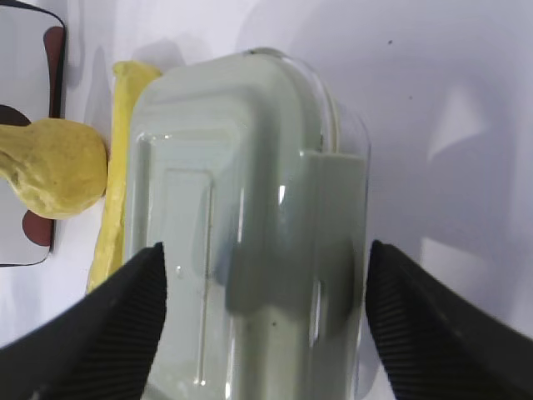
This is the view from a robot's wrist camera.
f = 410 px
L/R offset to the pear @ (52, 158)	left: 14.2 centimeters
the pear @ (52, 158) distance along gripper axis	16.9 centimeters
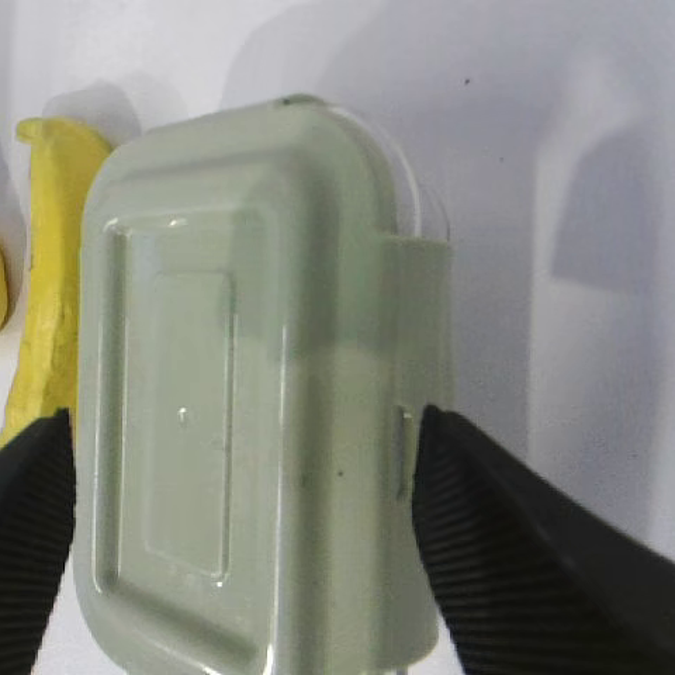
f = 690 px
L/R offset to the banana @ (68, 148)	left: 6.1 centimeters
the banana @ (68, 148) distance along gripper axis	16.1 centimeters
